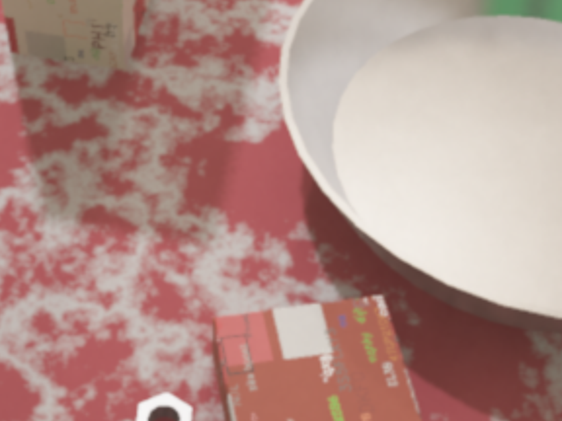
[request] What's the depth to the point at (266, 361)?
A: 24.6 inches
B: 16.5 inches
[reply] B
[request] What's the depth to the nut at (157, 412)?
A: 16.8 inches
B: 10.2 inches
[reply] A
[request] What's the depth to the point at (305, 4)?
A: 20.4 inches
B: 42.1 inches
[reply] A
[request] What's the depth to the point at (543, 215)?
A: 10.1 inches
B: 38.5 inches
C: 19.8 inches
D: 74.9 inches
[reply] C
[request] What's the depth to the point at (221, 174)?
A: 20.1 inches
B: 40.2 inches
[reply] A
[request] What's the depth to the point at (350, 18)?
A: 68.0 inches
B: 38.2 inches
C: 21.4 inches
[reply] C
